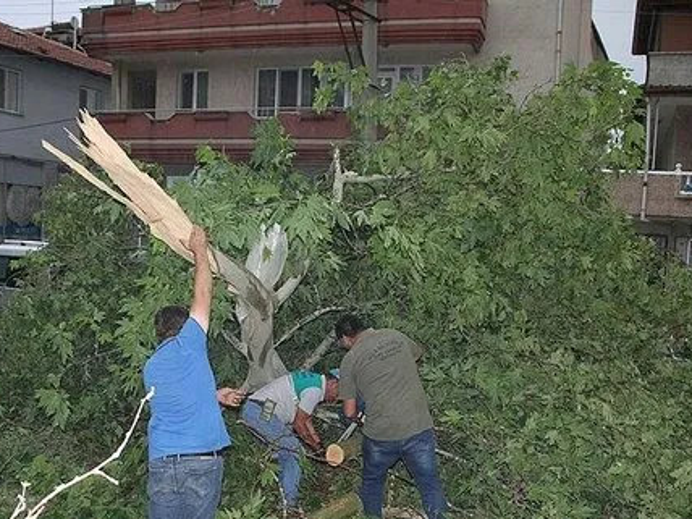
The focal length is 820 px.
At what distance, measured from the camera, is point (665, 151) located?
21.5 meters

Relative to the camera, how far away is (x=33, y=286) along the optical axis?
668 centimetres

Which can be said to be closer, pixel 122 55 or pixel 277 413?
pixel 277 413

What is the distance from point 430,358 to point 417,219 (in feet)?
3.37

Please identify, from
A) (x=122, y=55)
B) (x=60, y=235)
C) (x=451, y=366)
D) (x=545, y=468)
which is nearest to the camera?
(x=545, y=468)

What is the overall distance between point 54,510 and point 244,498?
1137 millimetres

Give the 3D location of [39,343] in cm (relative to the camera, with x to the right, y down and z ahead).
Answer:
(-238, 65, 621)

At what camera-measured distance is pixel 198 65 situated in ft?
72.8

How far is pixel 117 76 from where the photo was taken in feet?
74.9

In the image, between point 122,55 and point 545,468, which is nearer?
point 545,468

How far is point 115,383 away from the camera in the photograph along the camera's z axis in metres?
5.77

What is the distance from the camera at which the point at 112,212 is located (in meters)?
5.50

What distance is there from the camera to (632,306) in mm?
6767

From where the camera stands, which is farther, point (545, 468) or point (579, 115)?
point (579, 115)

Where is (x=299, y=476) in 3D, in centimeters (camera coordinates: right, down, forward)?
(-31, 144, 541)

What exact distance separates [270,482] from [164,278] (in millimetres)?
1418

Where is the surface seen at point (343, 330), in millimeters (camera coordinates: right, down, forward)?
(-17, 459, 5284)

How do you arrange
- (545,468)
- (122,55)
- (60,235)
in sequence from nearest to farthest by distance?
(545,468)
(60,235)
(122,55)

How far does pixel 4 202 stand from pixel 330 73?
21880 mm

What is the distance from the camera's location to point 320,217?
5036 millimetres

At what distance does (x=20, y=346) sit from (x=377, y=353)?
10.5 feet

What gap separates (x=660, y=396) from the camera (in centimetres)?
577

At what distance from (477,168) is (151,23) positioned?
56.8 feet
